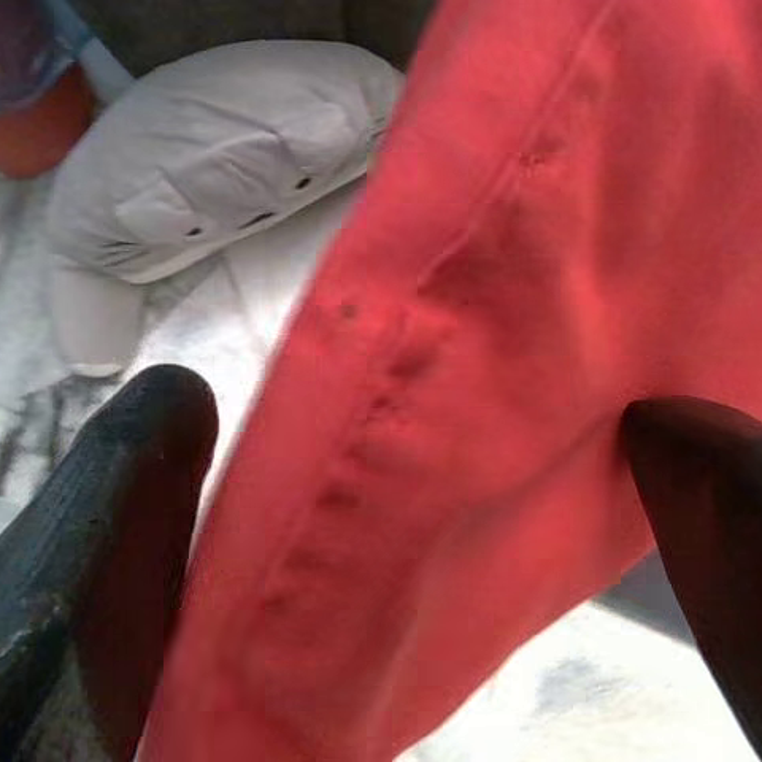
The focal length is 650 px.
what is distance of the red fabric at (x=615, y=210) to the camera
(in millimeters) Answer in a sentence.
From the lens, the red fabric at (x=615, y=210) is about 77 millimeters away.

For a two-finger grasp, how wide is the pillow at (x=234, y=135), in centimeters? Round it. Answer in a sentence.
Side to side, the width of the pillow at (x=234, y=135) is about 16 centimeters.

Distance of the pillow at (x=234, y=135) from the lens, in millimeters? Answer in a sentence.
From the lens, the pillow at (x=234, y=135) is about 540 millimeters away.

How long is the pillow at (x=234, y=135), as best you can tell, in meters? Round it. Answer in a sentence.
At full length, the pillow at (x=234, y=135) measures close to 0.37 meters.

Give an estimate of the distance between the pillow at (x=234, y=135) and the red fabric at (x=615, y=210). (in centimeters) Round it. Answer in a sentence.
The direct distance between the pillow at (x=234, y=135) and the red fabric at (x=615, y=210) works out to 52 centimeters.

